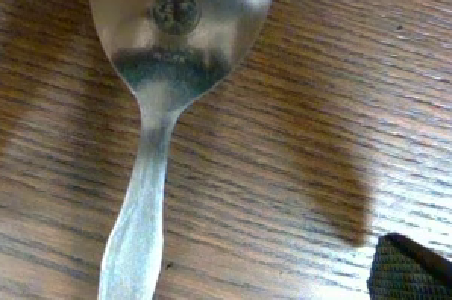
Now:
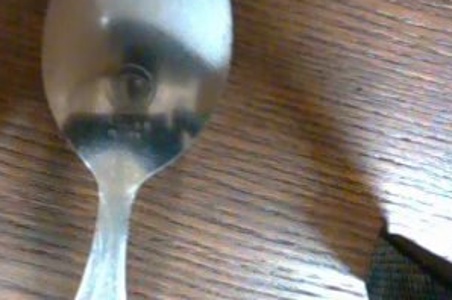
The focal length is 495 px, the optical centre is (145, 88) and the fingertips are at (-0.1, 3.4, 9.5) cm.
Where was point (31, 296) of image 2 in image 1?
[67, 231]
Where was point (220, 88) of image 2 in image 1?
[261, 22]
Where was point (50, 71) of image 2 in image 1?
out of view
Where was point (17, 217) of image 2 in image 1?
[56, 152]
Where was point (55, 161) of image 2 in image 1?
[95, 97]
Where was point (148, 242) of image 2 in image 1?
[183, 180]
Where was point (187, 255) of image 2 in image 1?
[221, 194]
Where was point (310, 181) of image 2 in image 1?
[346, 121]
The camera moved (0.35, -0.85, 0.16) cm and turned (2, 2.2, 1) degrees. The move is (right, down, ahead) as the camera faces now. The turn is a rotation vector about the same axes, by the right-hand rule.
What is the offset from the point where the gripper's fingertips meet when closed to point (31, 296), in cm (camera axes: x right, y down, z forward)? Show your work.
Match in image 1: (67, 231)
Lens distortion: small
Without the rotation = (67, 231) rotated by (-2, -2.2, -1) degrees = (49, 253)
Disparity in y = 253 − 296 = -43 px
Pixels from centre = 253 − 88 = 165 px
Depth = (focal length × move down − pixels from centre × move ahead) ÷ disparity = (495 × (-0.85) − 165 × 0.16) ÷ (-43) = (-420.75 − 26.4) ÷ (-43) = -447.15 ÷ (-43) = 10.4 cm
Right of the camera = (x − centre x) × depth ÷ focal length = (31 − 145) × 10.4 ÷ 495 = -2.4 cm
Down from the camera = (y − centre y) × depth ÷ focal length = (296 − 88) × 10.4 ÷ 495 = 4.4 cm
Offset = (right, down, depth) − fingertips = (-2.4, 4.4, 10.4) − (-0.1, 3.4, 9.5) = (-2.3, 1.0, 0.9) cm
Is that point where the fingertips would close? maybe
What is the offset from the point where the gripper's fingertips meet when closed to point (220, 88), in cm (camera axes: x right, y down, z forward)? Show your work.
Match in image 1: (261, 22)
Lens distortion: small
Without the rotation = (261, 22) rotated by (-2, -2.2, -1) degrees = (240, 38)
Disparity in y = 38 − 88 = -50 px
Pixels from centre = 38 − 88 = -50 px
Depth = (focal length × move down − pixels from centre × move ahead) ÷ disparity = (495 × (-0.85) − (-50) × 0.16) ÷ (-50) = (-420.75 − (-8)) ÷ (-50) = -412.75 ÷ (-50) = 8.3 cm
Right of the camera = (x − centre x) × depth ÷ focal length = (220 − 145) × 8.3 ÷ 495 = 1.3 cm
Down from the camera = (y − centre y) × depth ÷ focal length = (88 − 88) × 8.3 ÷ 495 = 0.0 cm
Offset = (right, down, depth) − fingertips = (1.3, 0.0, 8.3) − (-0.1, 3.4, 9.5) = (1.4, -3.4, -1.2) cm
Is that point where the fingertips would close? no
